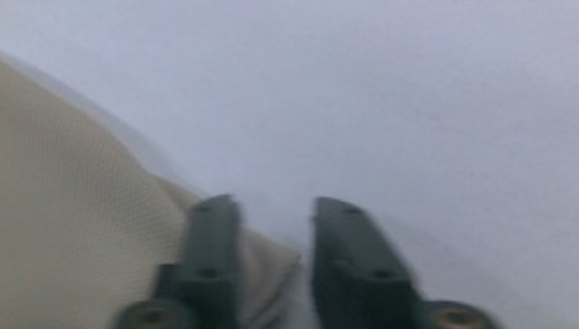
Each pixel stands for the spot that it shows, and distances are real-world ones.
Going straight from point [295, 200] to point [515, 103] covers 7.0 centimetres.
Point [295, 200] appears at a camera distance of 11.0 centimetres.
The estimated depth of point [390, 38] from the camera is 15.5 centimetres.
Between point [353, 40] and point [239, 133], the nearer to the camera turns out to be point [239, 133].
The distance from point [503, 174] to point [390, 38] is 5.2 centimetres.
